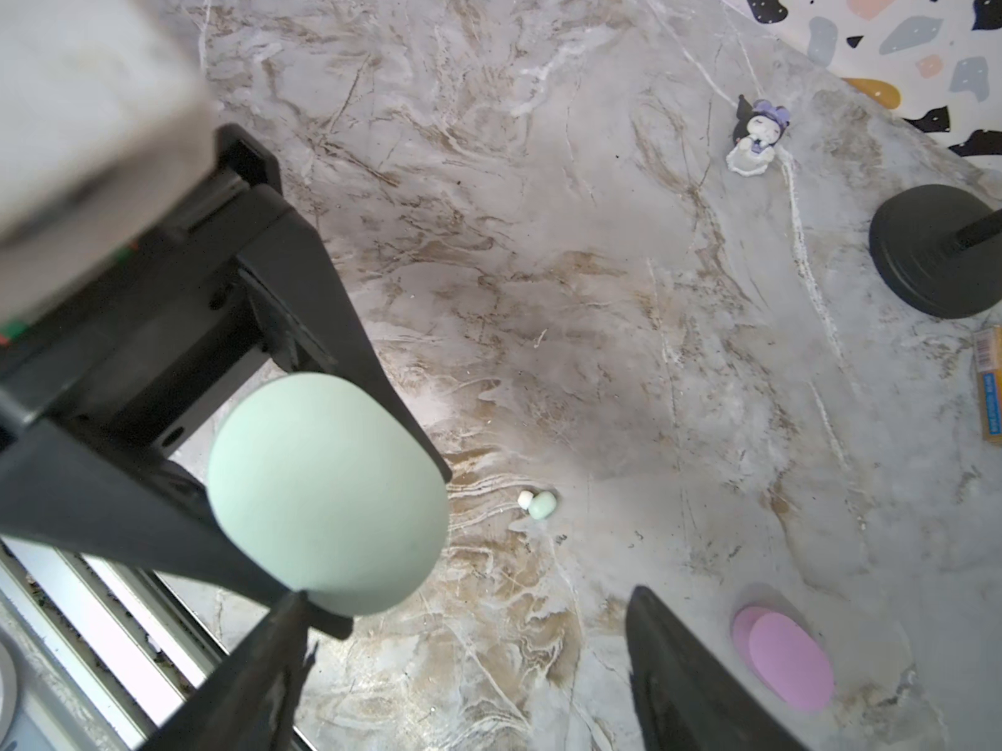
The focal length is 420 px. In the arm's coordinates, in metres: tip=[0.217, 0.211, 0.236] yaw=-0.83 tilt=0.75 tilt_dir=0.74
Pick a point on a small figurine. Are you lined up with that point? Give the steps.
Small figurine: at (764, 121)
Where the gripper would land if lowered vertically: (463, 535)
Gap right in the picture: about 0.259 m
Gap up in the picture: about 0.316 m
Picture right, in the arm's axes = (cos(yaw), sin(yaw)) = (cos(-0.83), sin(-0.83)) = (0.675, -0.738)
Picture up, in the arm's axes = (-sin(yaw), cos(yaw)) = (0.738, 0.675)
Move = gap right * picture right + gap up * picture up = 0.259 * (0.675, -0.738) + 0.316 * (0.738, 0.675) = (0.408, 0.022) m
New position = tip + move = (0.217, 0.211) + (0.408, 0.022) = (0.625, 0.233) m
Distance to move = sqrt(0.408^2 + 0.022^2) = 0.409 m
Lined up (within 0.02 m)? 0.409 >= 0.02, so no
